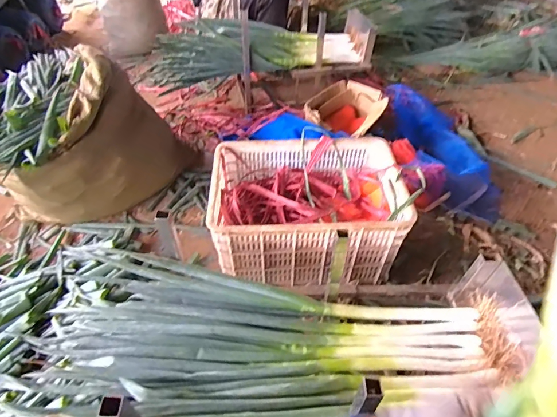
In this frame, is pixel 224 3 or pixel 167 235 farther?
pixel 224 3

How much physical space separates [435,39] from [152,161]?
197.1 cm

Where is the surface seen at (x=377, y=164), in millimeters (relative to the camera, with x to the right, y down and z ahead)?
(311, -138, 1123)

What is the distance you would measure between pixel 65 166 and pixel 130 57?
1.457 m

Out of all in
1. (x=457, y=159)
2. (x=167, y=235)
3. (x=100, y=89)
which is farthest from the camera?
(x=457, y=159)

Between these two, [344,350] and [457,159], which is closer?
[344,350]

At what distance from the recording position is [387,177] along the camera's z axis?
1.035 m

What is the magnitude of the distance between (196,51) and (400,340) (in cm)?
142.3

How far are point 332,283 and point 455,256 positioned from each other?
0.596 metres

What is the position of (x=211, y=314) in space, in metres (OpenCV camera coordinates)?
(-0.139, 0.221, 0.734)

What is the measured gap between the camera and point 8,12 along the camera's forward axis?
5.775 ft

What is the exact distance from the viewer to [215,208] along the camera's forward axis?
91.9cm

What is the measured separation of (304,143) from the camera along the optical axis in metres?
1.081

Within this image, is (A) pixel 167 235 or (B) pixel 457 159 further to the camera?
(B) pixel 457 159

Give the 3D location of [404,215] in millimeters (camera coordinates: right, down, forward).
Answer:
(319, 19, 911)

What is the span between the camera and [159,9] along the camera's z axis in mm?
2075

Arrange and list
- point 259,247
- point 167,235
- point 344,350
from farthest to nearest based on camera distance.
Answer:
point 259,247
point 344,350
point 167,235

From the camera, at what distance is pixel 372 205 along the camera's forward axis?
43.62 inches

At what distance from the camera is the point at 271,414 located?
60.5 centimetres

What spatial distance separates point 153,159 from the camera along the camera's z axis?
4.173ft

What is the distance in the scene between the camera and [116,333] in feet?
2.397

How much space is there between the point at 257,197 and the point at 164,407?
653 mm

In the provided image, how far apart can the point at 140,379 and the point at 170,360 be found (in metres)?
0.081
